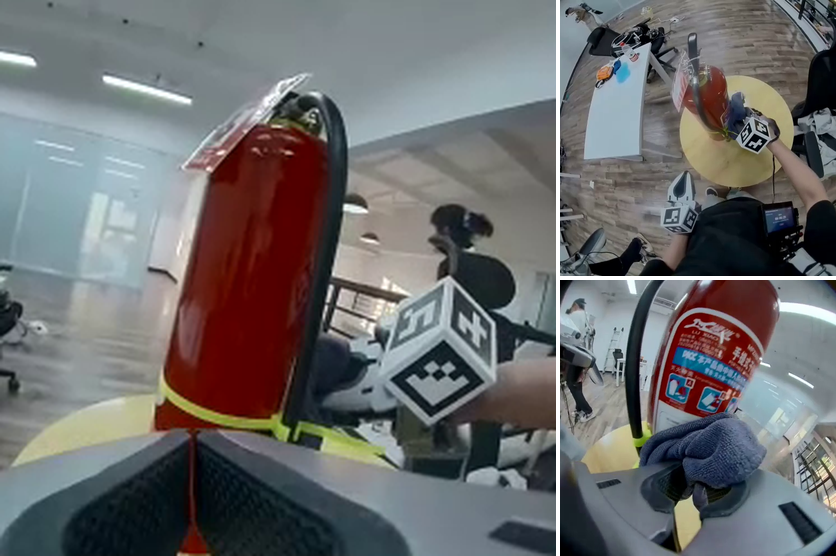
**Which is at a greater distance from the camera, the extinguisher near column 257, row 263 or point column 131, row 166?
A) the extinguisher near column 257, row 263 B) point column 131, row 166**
B

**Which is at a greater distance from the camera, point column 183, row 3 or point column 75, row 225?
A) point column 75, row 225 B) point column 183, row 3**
A

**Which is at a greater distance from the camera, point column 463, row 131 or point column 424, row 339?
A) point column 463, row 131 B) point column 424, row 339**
A

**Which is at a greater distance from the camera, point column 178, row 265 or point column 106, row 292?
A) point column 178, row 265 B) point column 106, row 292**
A

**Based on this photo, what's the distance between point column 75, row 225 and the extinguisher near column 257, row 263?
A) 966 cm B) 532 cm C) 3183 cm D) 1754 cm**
B

